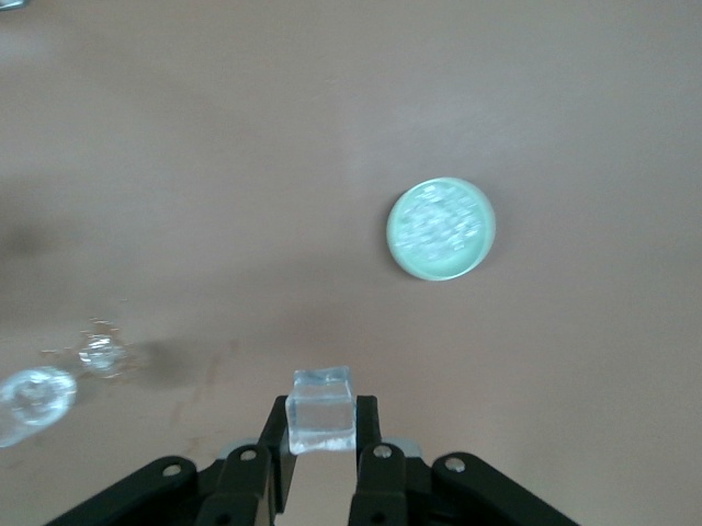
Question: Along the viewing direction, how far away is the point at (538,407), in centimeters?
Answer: 64.7

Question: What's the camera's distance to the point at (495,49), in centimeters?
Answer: 56.8

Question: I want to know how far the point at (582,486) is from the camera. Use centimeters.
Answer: 66.6

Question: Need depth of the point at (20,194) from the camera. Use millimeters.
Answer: 632

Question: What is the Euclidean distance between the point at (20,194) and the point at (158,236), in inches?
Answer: 8.6

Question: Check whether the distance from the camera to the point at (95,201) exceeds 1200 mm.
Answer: no

